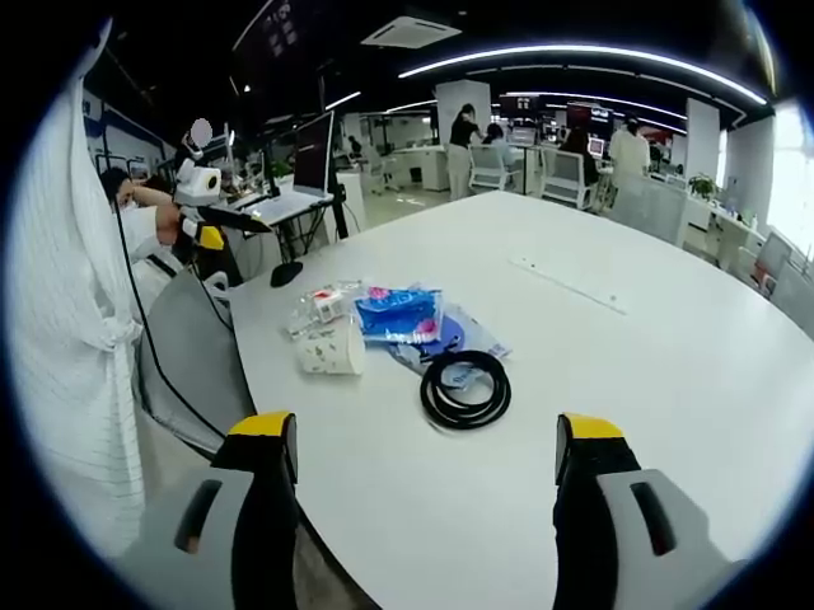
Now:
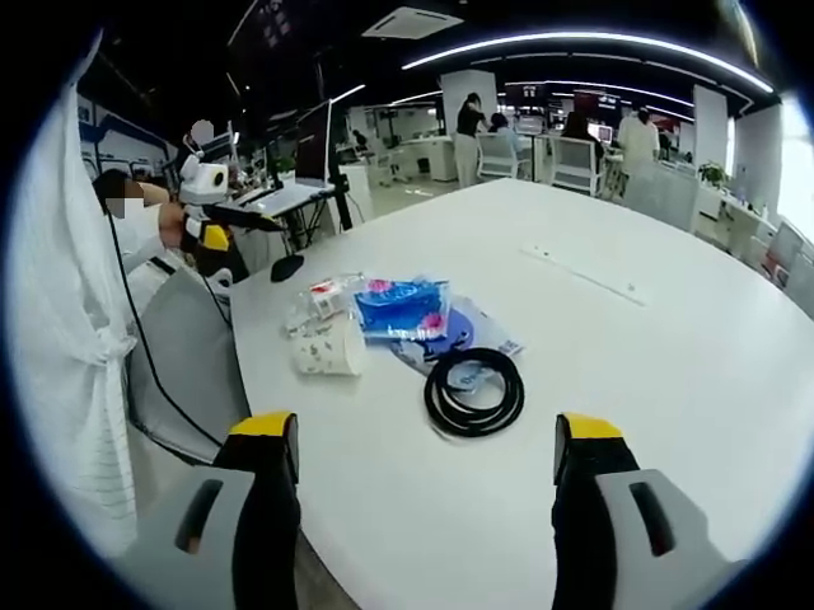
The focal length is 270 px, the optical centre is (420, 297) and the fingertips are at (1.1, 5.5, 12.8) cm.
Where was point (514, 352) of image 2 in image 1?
[502, 355]
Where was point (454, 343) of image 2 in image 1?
[447, 346]
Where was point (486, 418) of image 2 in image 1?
[477, 413]
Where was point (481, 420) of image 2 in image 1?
[472, 414]
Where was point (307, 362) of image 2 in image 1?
[312, 362]
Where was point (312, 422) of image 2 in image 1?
[314, 419]
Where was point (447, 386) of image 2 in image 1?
[441, 385]
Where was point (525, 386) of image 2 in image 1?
[511, 384]
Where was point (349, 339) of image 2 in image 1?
[351, 342]
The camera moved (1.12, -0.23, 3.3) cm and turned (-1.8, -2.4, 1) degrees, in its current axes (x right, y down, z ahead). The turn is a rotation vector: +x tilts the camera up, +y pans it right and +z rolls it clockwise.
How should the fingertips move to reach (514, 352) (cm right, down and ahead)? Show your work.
Match in image 1: (502, 355)
Lens distortion: small
Corrected for the turn = (502, 355) rotated by (1.8, 2.4, -1) degrees = (515, 345)
Shift in y = 345 - 352 = -7 px, too small to triangulate
Depth ≈ 30.9 cm
Right of the camera ≈ 11.4 cm
Down from the camera ≈ 6.8 cm
From the fingertips = (right, down, depth) - fingertips = (11.4, 6.8, 30.9) - (1.1, 5.5, 12.8) = (10.3, 1.3, 18.1) cm
Between the fingers? no
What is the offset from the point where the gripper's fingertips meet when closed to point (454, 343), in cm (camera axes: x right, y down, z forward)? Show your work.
Match in image 1: (447, 346)
Lens distortion: small
Corrected for the turn = (447, 346) rotated by (1.8, 2.4, -1) degrees = (459, 337)
Shift in y = 337 - 343 = -6 px, too small to triangulate
Depth ≈ 33.9 cm
Right of the camera ≈ 4.3 cm
Down from the camera ≈ 6.0 cm
From the fingertips = (right, down, depth) - fingertips = (4.3, 6.0, 33.9) - (1.1, 5.5, 12.8) = (3.2, 0.5, 21.1) cm
Between the fingers? no
